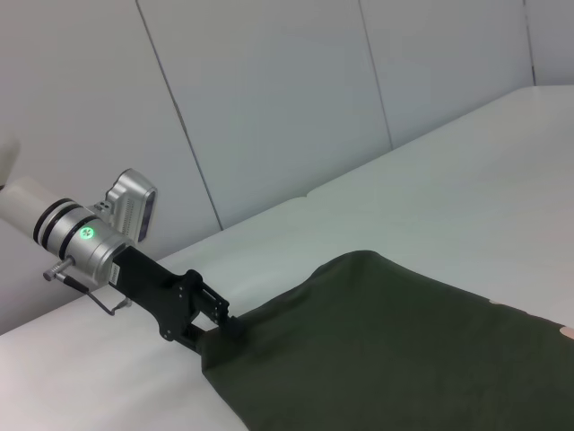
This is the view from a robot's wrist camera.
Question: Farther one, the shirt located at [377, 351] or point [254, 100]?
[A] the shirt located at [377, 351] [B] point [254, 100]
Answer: [B]

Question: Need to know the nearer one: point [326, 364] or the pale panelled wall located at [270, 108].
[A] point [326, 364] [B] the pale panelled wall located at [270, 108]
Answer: [A]

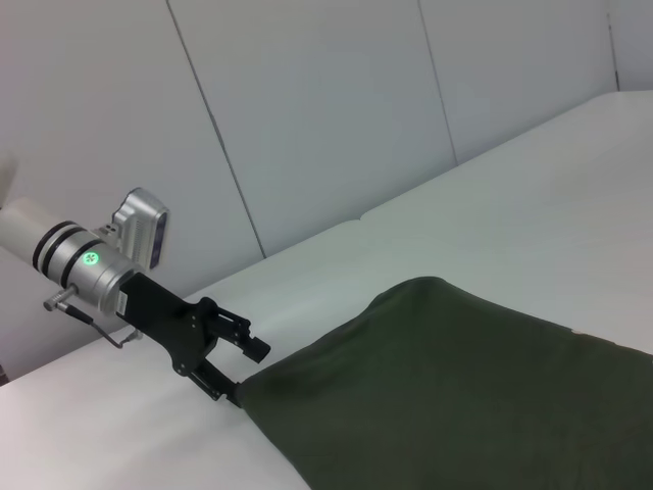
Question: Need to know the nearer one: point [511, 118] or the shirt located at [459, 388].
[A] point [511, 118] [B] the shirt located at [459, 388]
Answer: [B]

